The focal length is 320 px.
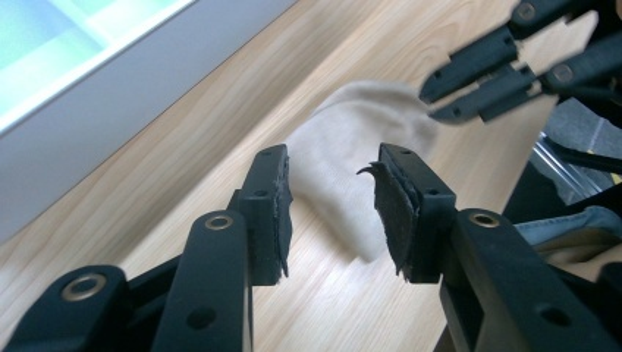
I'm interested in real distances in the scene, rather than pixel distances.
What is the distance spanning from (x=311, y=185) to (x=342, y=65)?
100 mm

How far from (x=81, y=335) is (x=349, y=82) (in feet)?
0.70

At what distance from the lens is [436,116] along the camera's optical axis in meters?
0.14

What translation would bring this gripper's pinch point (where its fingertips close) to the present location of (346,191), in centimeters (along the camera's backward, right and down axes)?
(-7.6, 1.1, 0.7)

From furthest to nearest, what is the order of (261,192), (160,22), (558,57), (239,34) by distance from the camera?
(558,57), (239,34), (160,22), (261,192)

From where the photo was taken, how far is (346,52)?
236 millimetres

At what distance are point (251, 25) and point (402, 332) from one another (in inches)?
8.29

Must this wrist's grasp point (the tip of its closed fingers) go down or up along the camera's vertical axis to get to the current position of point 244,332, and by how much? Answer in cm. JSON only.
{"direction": "down", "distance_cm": 2.2}

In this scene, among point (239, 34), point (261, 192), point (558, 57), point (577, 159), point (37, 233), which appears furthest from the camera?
point (577, 159)

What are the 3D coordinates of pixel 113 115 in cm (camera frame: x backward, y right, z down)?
(-14.0, -8.8, -2.7)

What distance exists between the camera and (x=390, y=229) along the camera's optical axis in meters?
0.10

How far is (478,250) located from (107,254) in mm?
170

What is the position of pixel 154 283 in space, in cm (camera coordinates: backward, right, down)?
(-6.8, -3.4, 2.3)

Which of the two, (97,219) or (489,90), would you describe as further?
(97,219)

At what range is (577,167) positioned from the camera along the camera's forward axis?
120.6 cm

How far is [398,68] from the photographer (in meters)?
0.25

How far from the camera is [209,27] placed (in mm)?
150

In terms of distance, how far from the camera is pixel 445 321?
0.20 meters

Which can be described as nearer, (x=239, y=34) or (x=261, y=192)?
(x=261, y=192)

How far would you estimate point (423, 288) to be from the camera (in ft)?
0.68

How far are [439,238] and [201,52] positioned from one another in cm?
14.7

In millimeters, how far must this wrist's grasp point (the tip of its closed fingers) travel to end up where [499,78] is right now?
77

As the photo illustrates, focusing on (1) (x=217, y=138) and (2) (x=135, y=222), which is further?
(1) (x=217, y=138)

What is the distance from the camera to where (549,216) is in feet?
1.06

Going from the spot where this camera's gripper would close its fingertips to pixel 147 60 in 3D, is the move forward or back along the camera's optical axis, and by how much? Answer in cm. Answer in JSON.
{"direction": "forward", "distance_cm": 1.8}

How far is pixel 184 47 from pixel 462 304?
0.489 ft

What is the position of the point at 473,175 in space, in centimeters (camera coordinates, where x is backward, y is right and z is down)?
(-24.1, 12.3, -0.1)
